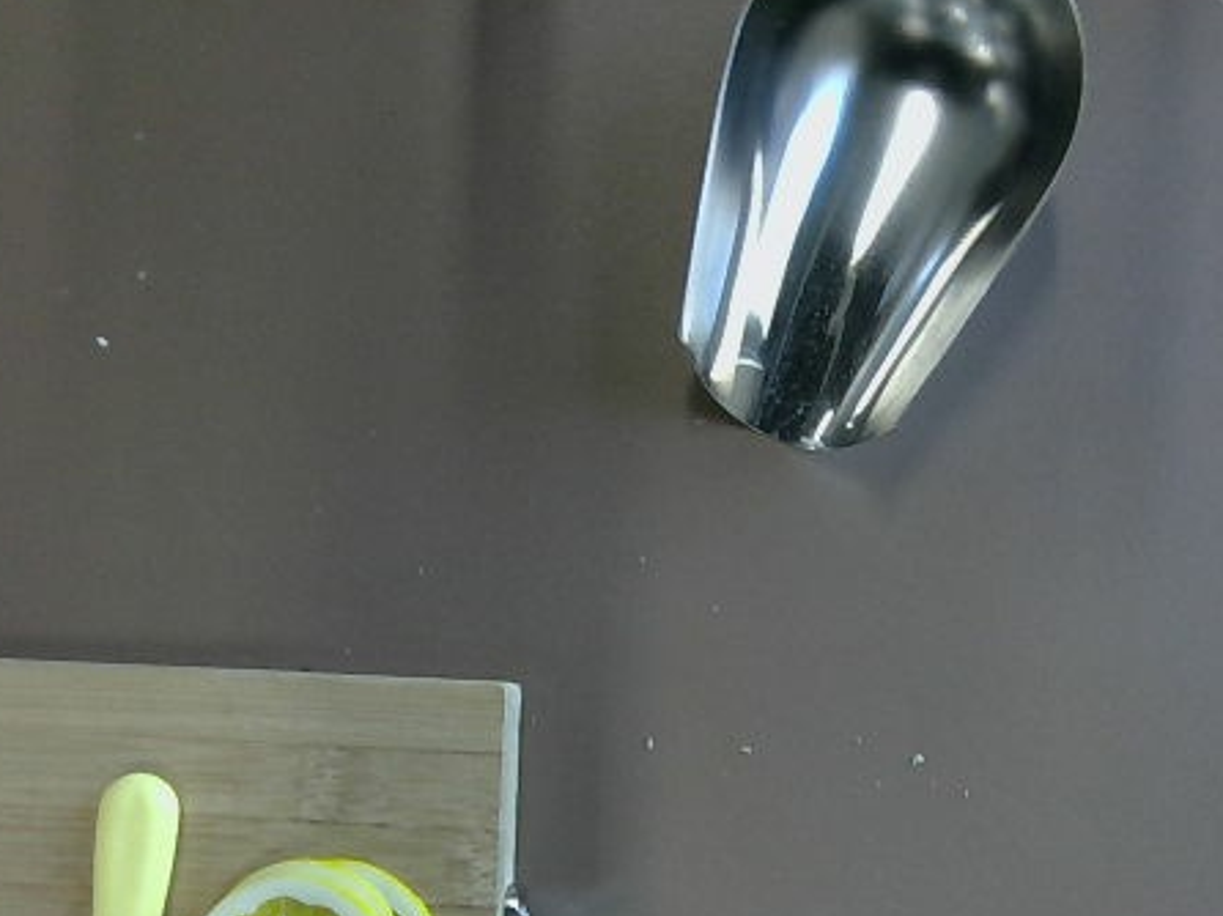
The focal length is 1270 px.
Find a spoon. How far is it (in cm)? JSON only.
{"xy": [892, 124], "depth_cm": 36.1}
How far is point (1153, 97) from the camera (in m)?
0.39
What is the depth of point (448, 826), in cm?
36.8
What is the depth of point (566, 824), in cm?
38.3
